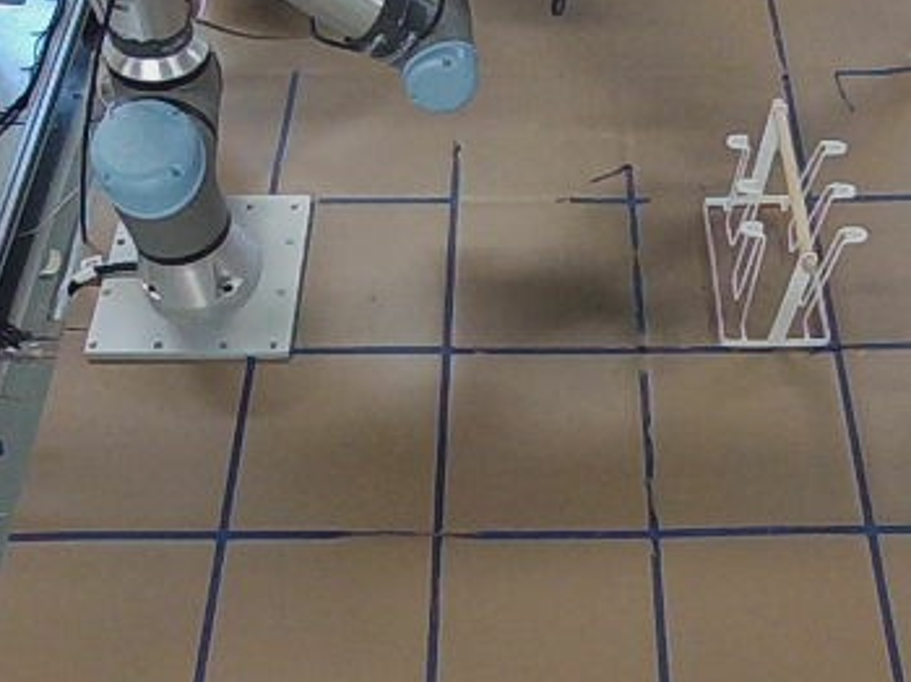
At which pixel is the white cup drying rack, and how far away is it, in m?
(774, 266), 1.235 m
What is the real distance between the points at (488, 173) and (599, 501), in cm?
50.7
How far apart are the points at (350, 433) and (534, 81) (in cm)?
61.6
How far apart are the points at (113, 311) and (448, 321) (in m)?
0.416
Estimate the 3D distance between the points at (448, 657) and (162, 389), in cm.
48.3
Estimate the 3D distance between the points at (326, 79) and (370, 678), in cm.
88.1
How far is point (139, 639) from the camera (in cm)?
100.7
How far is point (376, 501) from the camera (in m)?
1.084
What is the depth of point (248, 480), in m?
1.095
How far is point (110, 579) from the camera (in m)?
1.037
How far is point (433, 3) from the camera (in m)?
0.933
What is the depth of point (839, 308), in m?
1.205
